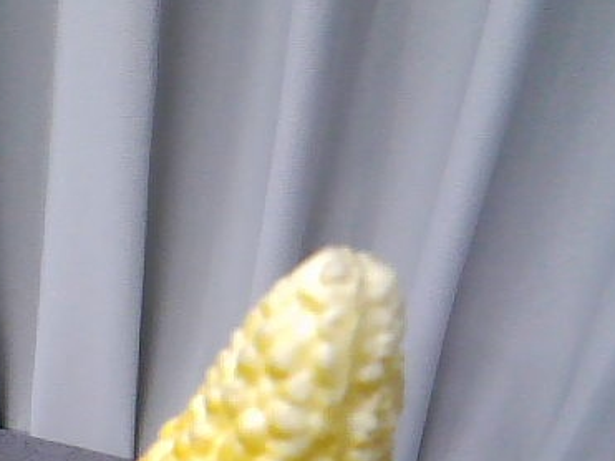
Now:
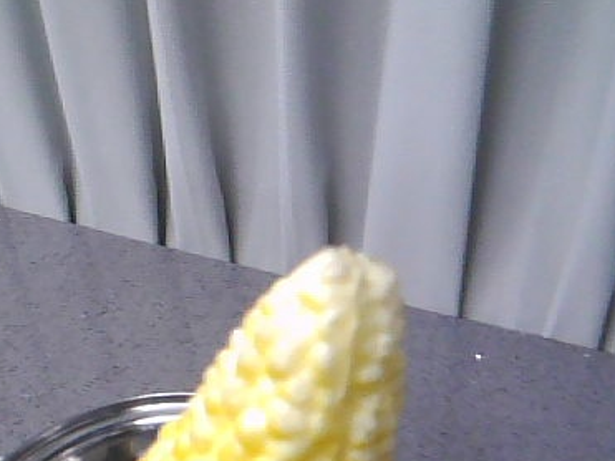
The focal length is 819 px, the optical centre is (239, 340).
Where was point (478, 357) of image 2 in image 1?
out of view
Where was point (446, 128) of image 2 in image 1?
[113, 273]
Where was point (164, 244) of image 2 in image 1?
out of view
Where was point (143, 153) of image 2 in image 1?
out of view
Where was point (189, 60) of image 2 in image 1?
out of view
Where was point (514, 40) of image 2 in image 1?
[174, 194]
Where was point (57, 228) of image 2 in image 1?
out of view
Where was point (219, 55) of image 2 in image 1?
out of view
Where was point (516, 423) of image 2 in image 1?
out of view
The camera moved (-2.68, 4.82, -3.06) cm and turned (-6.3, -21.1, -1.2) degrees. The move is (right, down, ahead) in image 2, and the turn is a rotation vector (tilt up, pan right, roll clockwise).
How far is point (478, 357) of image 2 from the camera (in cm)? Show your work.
Same point in image 1: out of view, so can't triangulate
Estimated depth ~ 75.7 cm
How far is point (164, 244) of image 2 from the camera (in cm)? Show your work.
Same point in image 1: out of view, so can't triangulate
Estimated depth ~ 96.8 cm
